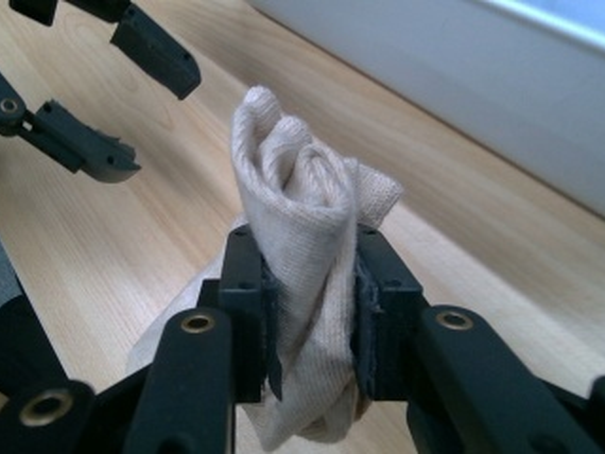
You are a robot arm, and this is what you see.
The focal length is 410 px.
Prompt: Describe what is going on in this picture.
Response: A black gripper is holding a bunched piece of beige knitted fabric above a light wood-grain surface. Parts of another black gripper show at the upper left, and a smooth white object with a raised edge is at the upper right.

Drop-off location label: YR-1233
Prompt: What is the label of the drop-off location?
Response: The drop-off location is labelled YR-1233.

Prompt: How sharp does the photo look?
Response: The photo is a little soft and grainy, but the main objects are still easy to make out.

Prompt: Give me the direct distance from the spot at pixel (178, 409) to the point at (532, 86). I need it in mm. Roughly is fine. Leave out the unit.
Response: 147

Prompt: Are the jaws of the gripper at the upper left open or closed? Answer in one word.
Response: Open

